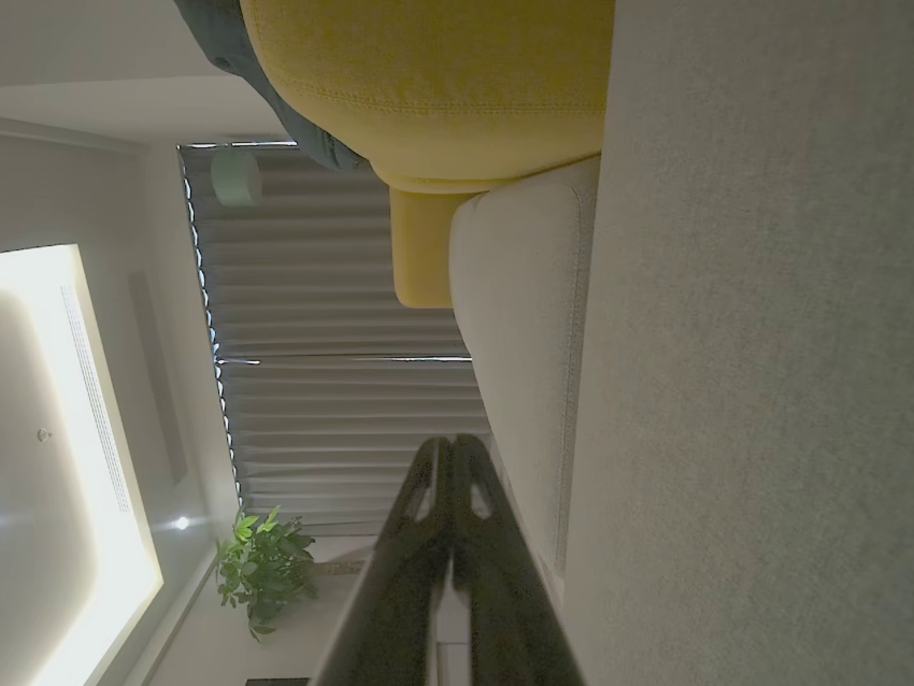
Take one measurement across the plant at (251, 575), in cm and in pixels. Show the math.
Actual size ≈ 70.7 cm
Edges: (223, 598), (303, 534)
Apparent size = √((303 − 223)² + (598 − 534)²) = 102 px
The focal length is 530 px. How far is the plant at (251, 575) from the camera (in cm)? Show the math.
Depth = focal length × actual size / apparent size = 530 × 70.7 / 102 = 367.4 cm
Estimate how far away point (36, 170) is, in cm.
251.2
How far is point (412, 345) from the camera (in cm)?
394.4
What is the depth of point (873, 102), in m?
0.134
